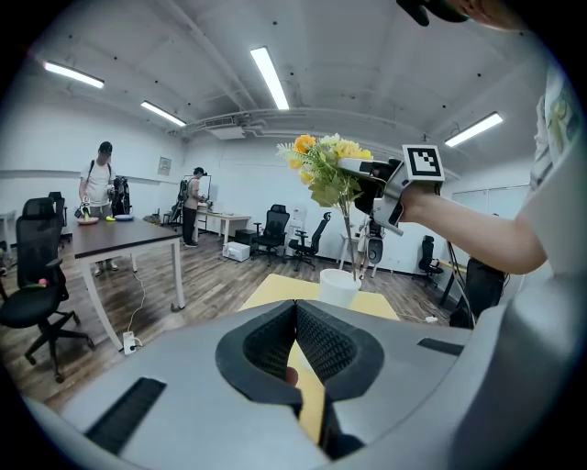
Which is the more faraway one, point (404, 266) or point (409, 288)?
point (404, 266)
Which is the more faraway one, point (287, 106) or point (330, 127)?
point (330, 127)
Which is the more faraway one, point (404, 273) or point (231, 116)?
point (404, 273)
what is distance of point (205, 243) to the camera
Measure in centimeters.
327 cm
